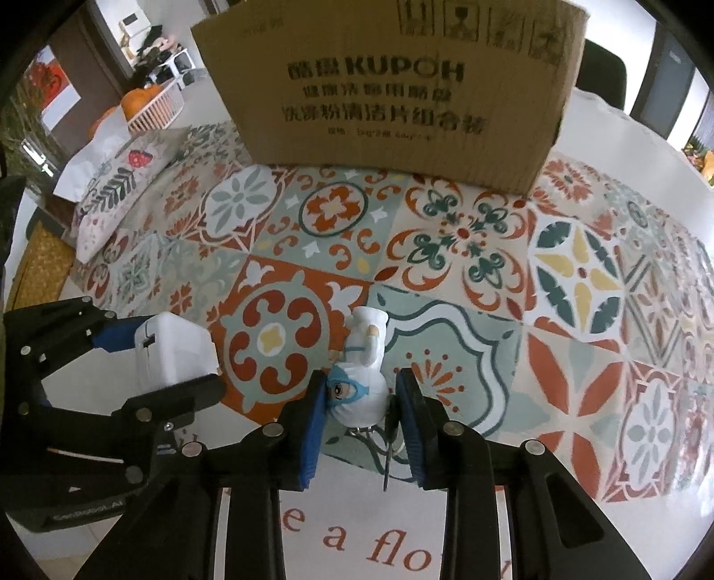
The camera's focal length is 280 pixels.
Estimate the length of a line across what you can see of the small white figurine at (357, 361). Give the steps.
True size ≈ 5.1 cm
Edges: (356, 307), (359, 428)
Size in pixels = sqrt((359 - 356)^2 + (428 - 307)^2) = 121 px
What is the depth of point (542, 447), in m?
0.063
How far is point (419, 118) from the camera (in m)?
0.135
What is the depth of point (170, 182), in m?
0.250
